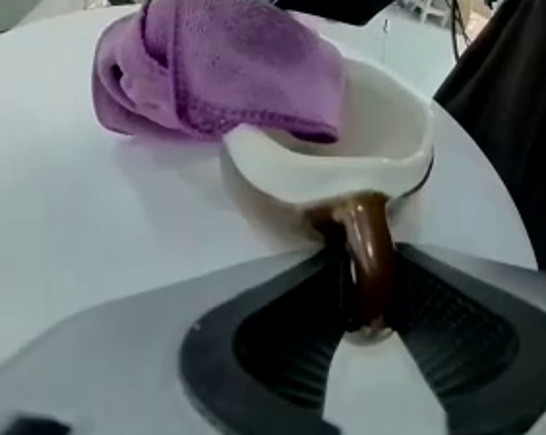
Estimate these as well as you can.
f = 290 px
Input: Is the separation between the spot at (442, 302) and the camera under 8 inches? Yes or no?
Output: Yes.
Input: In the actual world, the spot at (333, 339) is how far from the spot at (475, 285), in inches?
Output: 2.4
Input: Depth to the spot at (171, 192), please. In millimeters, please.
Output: 164
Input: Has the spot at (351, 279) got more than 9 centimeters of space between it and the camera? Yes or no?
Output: Yes.
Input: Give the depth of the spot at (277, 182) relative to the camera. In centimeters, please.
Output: 11.9
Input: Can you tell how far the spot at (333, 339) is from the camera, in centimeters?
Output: 11.8
